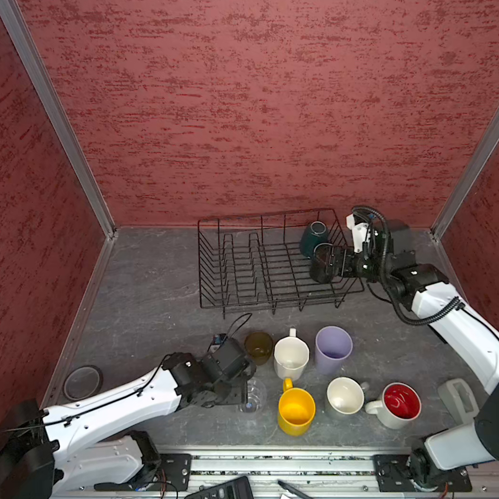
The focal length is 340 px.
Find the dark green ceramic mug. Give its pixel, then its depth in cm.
(317, 233), 105.0 cm
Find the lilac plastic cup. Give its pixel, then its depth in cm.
(335, 343), 85.4 cm
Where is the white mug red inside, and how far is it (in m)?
(399, 404), 0.836 m
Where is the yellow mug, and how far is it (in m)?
(296, 407), 0.833 m
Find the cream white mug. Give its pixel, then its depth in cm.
(343, 394), 82.7 cm
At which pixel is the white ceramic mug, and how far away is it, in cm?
(291, 353), 87.7 cm
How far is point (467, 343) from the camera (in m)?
0.509
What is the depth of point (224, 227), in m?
1.266
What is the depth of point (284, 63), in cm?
84.0
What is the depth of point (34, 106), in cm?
86.8
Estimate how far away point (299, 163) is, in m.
1.064
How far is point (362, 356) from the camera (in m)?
0.943
